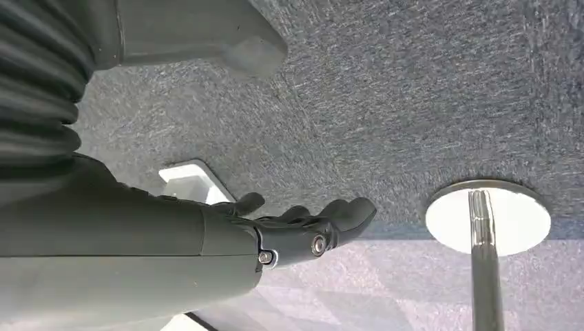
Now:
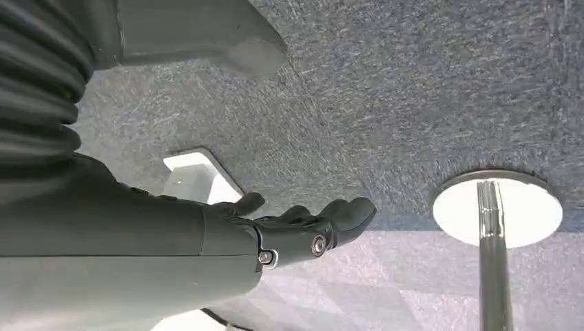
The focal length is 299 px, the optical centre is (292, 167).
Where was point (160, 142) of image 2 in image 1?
[155, 154]
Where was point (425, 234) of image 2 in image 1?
[419, 243]
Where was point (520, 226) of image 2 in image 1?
[511, 234]
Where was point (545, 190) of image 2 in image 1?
[533, 199]
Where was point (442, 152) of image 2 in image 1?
[433, 162]
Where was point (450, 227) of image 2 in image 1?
[442, 236]
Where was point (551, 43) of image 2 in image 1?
[532, 59]
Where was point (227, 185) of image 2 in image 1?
[222, 196]
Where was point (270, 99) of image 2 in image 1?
[264, 112]
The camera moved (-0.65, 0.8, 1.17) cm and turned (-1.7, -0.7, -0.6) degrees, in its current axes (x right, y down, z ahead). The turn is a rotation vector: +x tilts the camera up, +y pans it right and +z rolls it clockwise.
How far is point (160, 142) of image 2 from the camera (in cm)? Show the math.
In image 1: (155, 154)
Lens distortion: small
With the camera's turn undone = (155, 154) rotated by (1.7, 0.7, 0.6) degrees = (159, 144)
Parallax in y = 144 − 142 = 2 px, too small to triangulate
Estimated depth ≈ 119.6 cm
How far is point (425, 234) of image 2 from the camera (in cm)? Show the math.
In image 1: (419, 243)
Lens distortion: small
With the camera's turn undone = (419, 243) rotated by (1.7, 0.7, 0.6) degrees = (422, 235)
Parallax in x = 422 − 425 = -3 px, too small to triangulate
Estimated depth ≈ 105.1 cm
